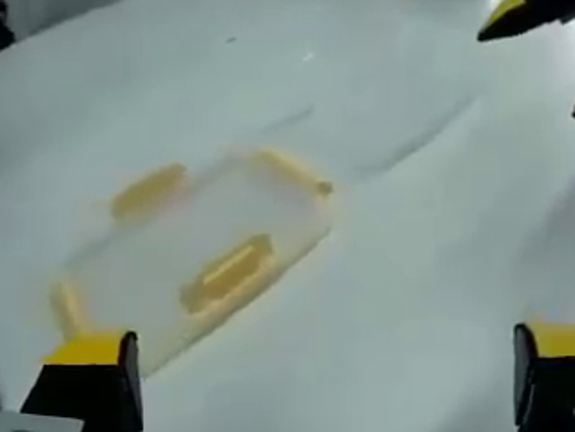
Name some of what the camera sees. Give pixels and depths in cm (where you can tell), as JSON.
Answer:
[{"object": "clear plastic container", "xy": [200, 240]}, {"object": "white table", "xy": [425, 260], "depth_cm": 22.6}]

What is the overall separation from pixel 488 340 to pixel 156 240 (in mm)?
218

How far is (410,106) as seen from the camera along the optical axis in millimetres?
348

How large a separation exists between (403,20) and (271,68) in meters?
0.257

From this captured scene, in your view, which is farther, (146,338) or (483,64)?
(483,64)

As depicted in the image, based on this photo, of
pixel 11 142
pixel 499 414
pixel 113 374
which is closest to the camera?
pixel 113 374

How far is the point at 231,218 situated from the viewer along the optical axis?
26.7 centimetres

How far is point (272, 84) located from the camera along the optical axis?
40.3cm

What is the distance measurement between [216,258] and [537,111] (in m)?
0.336

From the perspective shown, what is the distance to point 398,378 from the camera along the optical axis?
178 millimetres

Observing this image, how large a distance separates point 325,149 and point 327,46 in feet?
0.750

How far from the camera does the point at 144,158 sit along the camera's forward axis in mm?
329

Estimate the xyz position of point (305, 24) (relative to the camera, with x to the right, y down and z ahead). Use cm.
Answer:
(2.4, -29.1, 53.9)

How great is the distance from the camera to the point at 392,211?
0.843 feet

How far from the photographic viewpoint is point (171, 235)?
262 mm

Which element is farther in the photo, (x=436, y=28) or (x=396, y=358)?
(x=436, y=28)

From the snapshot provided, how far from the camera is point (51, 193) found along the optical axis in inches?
12.07

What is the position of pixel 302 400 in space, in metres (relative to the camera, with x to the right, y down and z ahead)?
(0.005, 0.092, 0.177)
